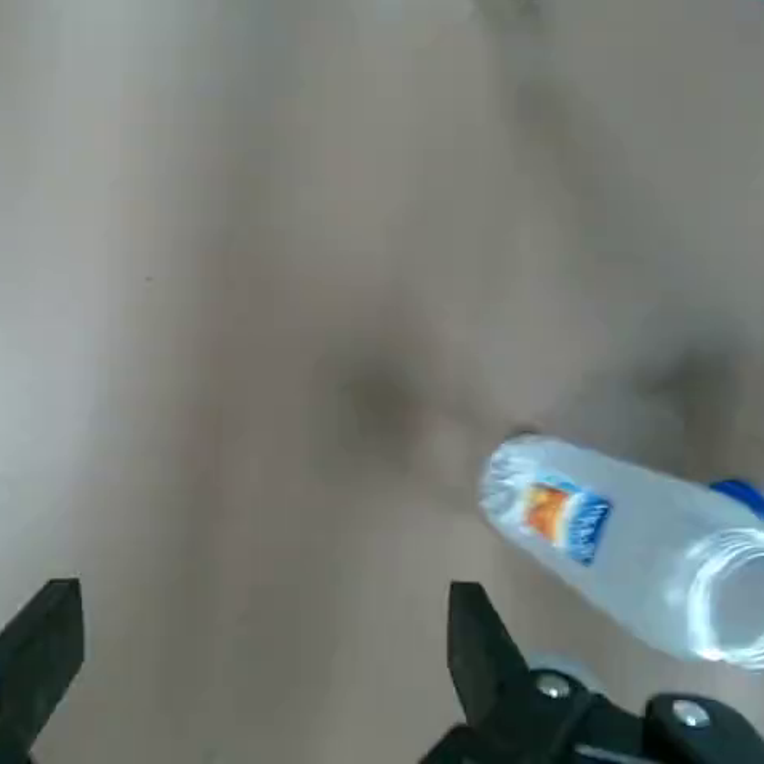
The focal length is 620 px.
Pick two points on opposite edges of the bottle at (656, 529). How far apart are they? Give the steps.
True span ≈ 8.5 cm
Endpoints: (618, 621), (677, 479)
Span in pixels = √((677 - 618)² + (621 - 479)²) = 154 px
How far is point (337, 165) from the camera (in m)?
0.491
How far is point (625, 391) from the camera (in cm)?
52.8
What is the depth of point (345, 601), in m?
0.519
